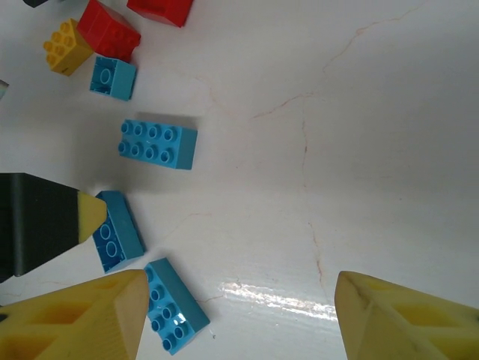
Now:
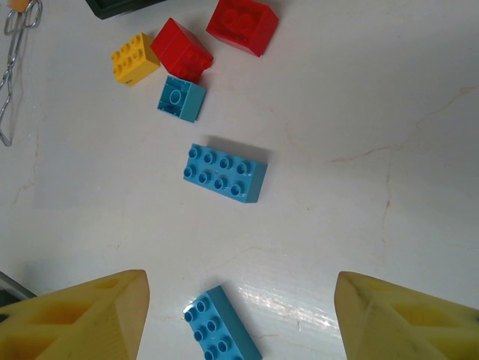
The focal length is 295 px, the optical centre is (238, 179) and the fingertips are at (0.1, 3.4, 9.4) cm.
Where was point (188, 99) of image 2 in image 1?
[117, 76]
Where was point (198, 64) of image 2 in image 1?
[125, 41]
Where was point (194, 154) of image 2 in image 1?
[126, 128]
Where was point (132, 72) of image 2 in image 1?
[65, 59]
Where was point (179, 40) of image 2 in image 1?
[102, 18]
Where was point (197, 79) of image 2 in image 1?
[128, 57]
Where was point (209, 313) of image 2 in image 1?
[153, 283]
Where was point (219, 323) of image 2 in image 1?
[163, 291]
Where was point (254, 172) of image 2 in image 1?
[181, 137]
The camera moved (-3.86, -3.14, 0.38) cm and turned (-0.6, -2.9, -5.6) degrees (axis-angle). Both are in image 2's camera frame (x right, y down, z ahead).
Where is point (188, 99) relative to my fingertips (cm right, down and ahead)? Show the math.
Match in image 1: (117, 76)
Lens distortion: small
Without the rotation = (117, 76) rotated by (0.6, 2.9, 5.6) degrees = (144, 64)
Shift in x = 144 - 188 = -44 px
Pixels from centre = 144 - 238 = -94 px
Depth = (focal length * move right - pixels from centre * move ahead) / shift = (295 * (-3.86) - (-94) * 0.38) / (-44) = (-1138.7 - (-35.72)) / (-44) = -1102.98 / (-44) = 25.1 cm
Right of the camera = (x - centre x) * depth / focal length = (188 - 238) * 25.1 / 295 = -4.3 cm
Down from the camera = (y - centre y) * depth / focal length = (99 - 179) * 25.1 / 295 = -6.8 cm
From the fingertips = (right, down, depth) - fingertips = (-4.3, -6.8, 25.1) - (0.1, 3.4, 9.4) = (-4.4, -10.2, 15.7) cm
Between the fingers? no
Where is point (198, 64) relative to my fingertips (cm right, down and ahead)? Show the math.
Match in image 1: (125, 41)
Lens distortion: small
Without the rotation = (125, 41) rotated by (0.6, 2.9, 5.6) degrees = (155, 30)
Shift in x = 155 - 198 = -43 px
Pixels from centre = 155 - 238 = -83 px
Depth = (focal length * move right - pixels from centre * move ahead) / shift = (295 * (-3.86) - (-83) * 0.38) / (-43) = (-1138.7 - (-31.54)) / (-43) = -1107.16 / (-43) = 25.7 cm
Right of the camera = (x - centre x) * depth / focal length = (198 - 238) * 25.7 / 295 = -3.5 cm
Down from the camera = (y - centre y) * depth / focal length = (64 - 179) * 25.7 / 295 = -10.0 cm
From the fingertips = (right, down, depth) - fingertips = (-3.5, -10.0, 25.7) - (0.1, 3.4, 9.4) = (-3.6, -13.4, 16.3) cm
Between the fingers? no
